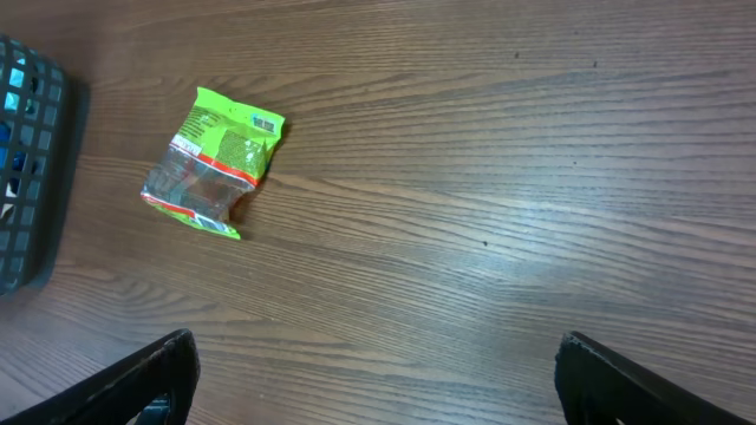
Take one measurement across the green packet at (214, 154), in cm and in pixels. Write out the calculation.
Physical span: about 15.6 cm
Opposite edges: (186, 224), (236, 103)
Apparent span = sqrt((236 - 186)^2 + (224 - 103)^2) = 131 px
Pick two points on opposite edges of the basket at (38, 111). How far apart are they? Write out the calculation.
Physical span: about 33.9 cm
Opposite edges: (40, 56), (40, 282)
Apparent span = 282 - 56 = 226 px
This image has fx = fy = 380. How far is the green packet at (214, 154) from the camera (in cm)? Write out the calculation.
Depth = focal length * physical span / apparent span = 380 * 15.6 / 131 = 45.3 cm
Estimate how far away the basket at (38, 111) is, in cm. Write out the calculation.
Depth = focal length * physical span / apparent span = 380 * 33.9 / 226 = 57.0 cm
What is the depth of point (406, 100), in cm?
39.9
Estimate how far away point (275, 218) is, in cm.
44.1
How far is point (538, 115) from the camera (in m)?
0.349
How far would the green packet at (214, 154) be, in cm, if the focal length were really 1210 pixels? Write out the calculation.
Depth = focal length * physical span / apparent span = 1210 * 15.6 / 131 = 144.1 cm
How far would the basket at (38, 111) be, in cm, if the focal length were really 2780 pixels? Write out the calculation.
Depth = focal length * physical span / apparent span = 2780 * 33.9 / 226 = 417.0 cm
